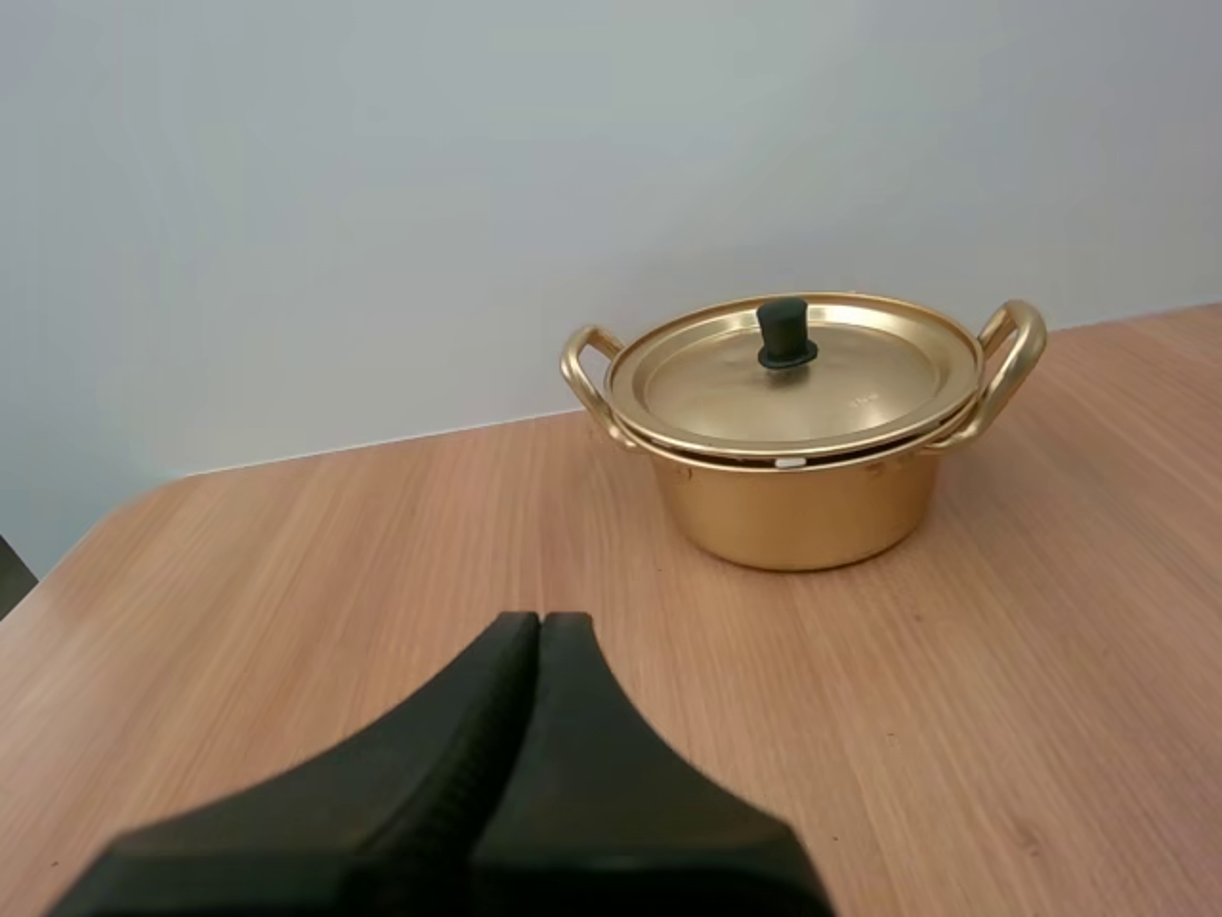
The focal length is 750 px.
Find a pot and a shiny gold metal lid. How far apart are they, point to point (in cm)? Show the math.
Pot: pixel (795, 419), depth ≈ 29.8 cm
Shiny gold metal lid: pixel (728, 381), depth ≈ 33.2 cm
Gap in the image plane ≈ 2.9 cm
Depth gap = 33.2 − 29.8 = 3.4 cm
Distance = √(gap in the image plane² + depth gap²) = √(2.9² + 3.4²) = 4.5 cm
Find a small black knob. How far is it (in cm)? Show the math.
Pixel: (787, 348)
Opposite edges: (786, 298), (789, 367)
Size in pixels = √((789 − 786)² + (367 − 298)²) = 69 px
Real size ≈ 3.0 cm
Depth = focal length × real size ÷ size in pixels = 750 × 3.0 ÷ 69 = 32.6 cm
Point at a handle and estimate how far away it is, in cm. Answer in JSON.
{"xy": [1020, 319], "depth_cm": 29.8}
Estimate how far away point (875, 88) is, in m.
0.408
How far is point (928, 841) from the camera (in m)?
0.220
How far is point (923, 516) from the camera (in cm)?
33.9
